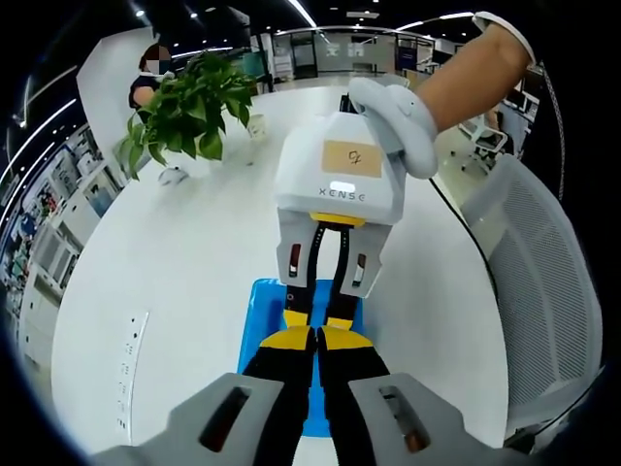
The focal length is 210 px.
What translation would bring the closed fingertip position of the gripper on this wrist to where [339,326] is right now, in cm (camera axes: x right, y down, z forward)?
(1.6, 1.7, 3.9)

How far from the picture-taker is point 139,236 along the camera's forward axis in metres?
0.38

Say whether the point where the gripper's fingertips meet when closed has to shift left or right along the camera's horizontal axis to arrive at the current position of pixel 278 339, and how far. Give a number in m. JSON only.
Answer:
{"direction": "left", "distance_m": 0.021}

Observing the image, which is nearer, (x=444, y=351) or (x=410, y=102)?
(x=410, y=102)

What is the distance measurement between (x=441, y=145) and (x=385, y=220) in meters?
2.71

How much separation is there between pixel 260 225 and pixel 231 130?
2.066 feet

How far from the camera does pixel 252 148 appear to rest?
1.911ft

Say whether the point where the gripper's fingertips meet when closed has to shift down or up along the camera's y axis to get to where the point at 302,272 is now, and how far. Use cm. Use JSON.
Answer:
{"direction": "up", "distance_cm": 2.9}

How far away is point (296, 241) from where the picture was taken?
15.4 centimetres

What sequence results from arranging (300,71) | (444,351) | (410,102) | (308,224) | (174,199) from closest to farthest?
(410,102)
(308,224)
(444,351)
(174,199)
(300,71)

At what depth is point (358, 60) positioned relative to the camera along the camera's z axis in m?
4.07

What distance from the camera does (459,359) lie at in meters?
0.17

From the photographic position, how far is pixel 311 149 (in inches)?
3.31

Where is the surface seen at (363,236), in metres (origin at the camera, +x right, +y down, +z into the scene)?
(0.035, 0.002, 0.146)

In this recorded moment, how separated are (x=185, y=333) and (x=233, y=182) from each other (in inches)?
14.15

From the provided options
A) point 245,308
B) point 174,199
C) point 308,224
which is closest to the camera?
point 308,224

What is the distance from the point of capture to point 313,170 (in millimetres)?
84

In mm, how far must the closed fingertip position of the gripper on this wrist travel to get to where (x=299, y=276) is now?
51

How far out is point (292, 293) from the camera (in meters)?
0.16

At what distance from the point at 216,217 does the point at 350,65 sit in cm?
617.6

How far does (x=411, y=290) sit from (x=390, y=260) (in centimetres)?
5.6

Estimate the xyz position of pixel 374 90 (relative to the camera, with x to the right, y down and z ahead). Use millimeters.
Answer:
(28, -67, 76)

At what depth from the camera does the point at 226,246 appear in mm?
333

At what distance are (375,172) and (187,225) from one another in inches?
16.66

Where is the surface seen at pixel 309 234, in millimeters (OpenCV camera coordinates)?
(-4, 0, 152)

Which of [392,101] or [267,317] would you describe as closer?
[392,101]

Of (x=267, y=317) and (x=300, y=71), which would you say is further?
(x=300, y=71)
